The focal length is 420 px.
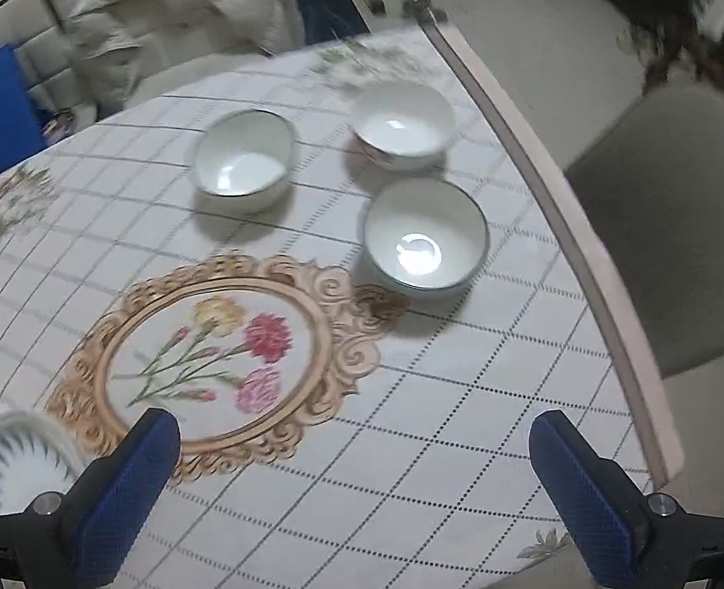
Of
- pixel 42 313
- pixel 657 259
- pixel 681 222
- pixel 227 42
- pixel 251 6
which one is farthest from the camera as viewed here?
pixel 227 42

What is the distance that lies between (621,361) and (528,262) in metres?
0.15

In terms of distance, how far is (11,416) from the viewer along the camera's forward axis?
0.32 m

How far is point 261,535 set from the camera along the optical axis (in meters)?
0.33

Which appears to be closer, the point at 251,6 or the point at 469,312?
the point at 469,312

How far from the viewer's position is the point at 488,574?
1.050 feet

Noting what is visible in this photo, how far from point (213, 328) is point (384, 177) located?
0.25 meters

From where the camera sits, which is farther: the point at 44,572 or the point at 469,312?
the point at 469,312

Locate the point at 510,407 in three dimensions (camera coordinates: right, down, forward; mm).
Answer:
(142, 108, 376)

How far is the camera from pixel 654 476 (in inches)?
13.57

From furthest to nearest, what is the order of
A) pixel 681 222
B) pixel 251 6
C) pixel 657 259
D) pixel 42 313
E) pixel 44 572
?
pixel 251 6 > pixel 657 259 > pixel 681 222 > pixel 42 313 > pixel 44 572

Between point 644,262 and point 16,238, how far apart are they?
35.61 inches

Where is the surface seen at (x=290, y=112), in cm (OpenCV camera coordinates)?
(-8.9, -23.0, 49.4)

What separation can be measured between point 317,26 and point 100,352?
1.44 meters

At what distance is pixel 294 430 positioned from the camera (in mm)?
369

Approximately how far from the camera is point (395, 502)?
34.7 centimetres

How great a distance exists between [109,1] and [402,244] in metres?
0.92

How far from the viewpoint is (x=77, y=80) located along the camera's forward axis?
846mm

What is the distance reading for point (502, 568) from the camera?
322mm

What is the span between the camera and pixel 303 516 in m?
0.34

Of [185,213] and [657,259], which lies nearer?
[185,213]

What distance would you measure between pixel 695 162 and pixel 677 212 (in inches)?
3.05

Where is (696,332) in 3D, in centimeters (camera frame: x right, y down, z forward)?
(46.5, 5.3, 45.0)
